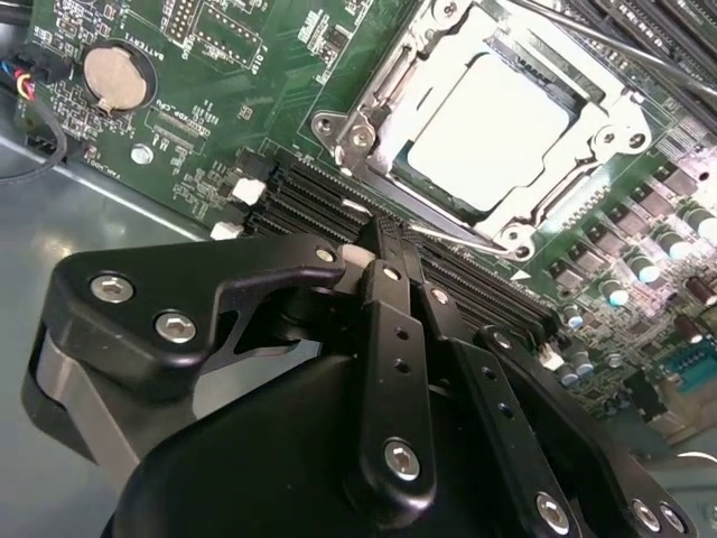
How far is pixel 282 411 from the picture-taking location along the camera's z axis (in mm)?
70

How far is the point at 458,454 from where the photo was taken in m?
0.078

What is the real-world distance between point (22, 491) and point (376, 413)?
28.9cm

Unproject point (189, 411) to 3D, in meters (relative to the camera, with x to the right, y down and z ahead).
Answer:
(-0.026, 0.023, 0.070)

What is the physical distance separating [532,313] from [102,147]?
18.7 cm

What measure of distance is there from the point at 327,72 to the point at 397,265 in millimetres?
69

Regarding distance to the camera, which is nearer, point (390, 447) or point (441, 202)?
point (390, 447)

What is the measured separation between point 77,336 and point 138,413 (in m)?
0.014

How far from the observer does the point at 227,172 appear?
16.7cm

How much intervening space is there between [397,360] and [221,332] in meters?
0.037

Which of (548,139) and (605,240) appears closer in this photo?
(548,139)

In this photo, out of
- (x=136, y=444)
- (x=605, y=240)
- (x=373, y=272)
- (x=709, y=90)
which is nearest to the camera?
(x=136, y=444)

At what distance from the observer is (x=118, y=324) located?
65 mm

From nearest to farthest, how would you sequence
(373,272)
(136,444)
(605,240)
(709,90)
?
(136,444) < (373,272) < (709,90) < (605,240)

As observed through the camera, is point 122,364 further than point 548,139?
No

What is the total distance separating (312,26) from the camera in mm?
138

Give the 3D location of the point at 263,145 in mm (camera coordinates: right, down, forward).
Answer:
(-33, -44, 161)

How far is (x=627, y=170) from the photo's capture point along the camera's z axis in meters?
0.160

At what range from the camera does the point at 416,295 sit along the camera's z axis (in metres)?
0.124

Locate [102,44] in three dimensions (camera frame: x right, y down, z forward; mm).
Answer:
(-81, -71, 140)

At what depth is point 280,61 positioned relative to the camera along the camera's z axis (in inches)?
5.68

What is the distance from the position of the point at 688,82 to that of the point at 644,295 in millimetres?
90

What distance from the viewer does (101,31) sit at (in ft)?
0.464
